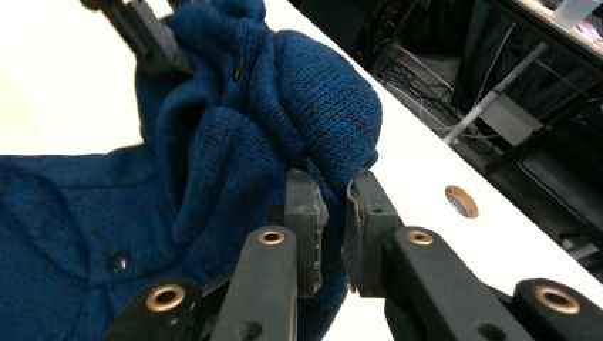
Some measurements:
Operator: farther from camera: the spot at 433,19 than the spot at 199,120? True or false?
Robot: True.
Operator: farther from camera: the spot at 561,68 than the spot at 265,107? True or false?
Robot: True.
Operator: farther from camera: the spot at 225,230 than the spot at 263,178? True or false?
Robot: True.
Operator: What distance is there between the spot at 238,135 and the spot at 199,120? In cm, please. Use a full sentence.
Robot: The estimated distance from the spot at 199,120 to the spot at 238,135 is 2.4 centimeters.
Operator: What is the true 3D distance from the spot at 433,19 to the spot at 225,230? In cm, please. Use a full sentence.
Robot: The distance separating the spot at 433,19 and the spot at 225,230 is roughly 221.9 centimeters.
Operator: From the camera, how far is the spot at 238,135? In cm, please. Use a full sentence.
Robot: The spot at 238,135 lies at roughly 12.6 centimeters from the camera.
